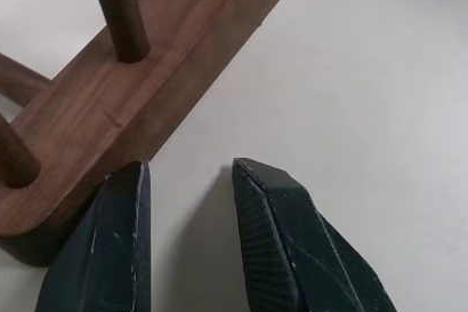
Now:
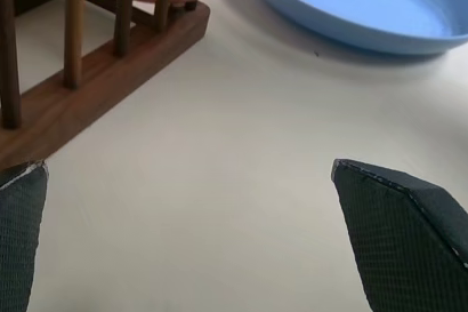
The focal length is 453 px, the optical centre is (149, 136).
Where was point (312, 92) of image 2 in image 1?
out of view
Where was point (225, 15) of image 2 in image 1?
out of view
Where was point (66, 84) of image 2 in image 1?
out of view
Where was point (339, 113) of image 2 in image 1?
out of view
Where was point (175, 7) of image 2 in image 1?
out of view
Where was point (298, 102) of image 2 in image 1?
out of view
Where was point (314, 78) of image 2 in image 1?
out of view
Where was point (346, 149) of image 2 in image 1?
out of view
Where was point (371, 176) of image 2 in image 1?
on the gripper
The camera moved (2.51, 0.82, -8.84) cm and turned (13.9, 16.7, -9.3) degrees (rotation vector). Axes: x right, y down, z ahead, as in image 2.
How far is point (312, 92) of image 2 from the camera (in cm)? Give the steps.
Match in image 1: out of view, so can't triangulate
Estimated depth ≈ 27.4 cm
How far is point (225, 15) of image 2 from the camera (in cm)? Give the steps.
Match in image 1: out of view, so can't triangulate
Estimated depth ≈ 32.9 cm
